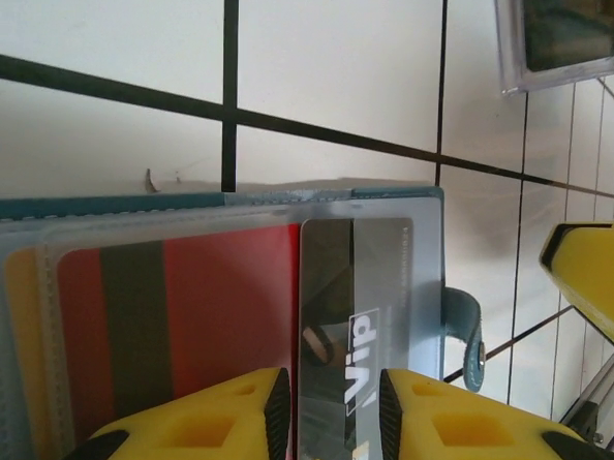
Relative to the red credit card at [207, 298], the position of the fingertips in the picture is lower.
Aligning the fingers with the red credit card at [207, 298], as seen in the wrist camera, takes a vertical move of 1 inch up.
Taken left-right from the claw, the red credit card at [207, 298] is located 1 inch left.
